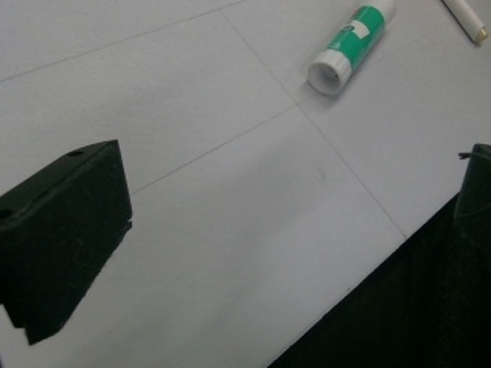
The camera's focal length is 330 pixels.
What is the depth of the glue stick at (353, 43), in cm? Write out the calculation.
Real span ≈ 2.5 cm
Edges: (337, 32), (367, 54)
Span in the image = √((367 - 337)² + (54 - 32)²) = 37 px
Distance from the camera = focal length · real span / span in the image = 330 · 2.5 / 37 = 22.3 cm
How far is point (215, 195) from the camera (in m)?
0.180
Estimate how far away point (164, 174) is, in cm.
17.8
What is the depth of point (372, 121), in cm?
22.5
